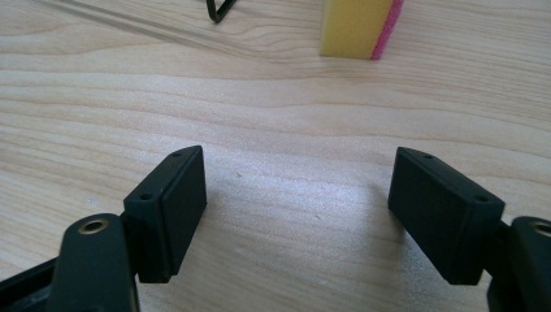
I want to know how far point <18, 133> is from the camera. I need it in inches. 4.7 in.
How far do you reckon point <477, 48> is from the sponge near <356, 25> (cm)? 7.3 cm.
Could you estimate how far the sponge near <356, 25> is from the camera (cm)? 12.4 cm.
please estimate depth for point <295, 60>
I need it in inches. 5.5 in.
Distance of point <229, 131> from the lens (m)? 0.121 m.
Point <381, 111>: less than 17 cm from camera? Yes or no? Yes.
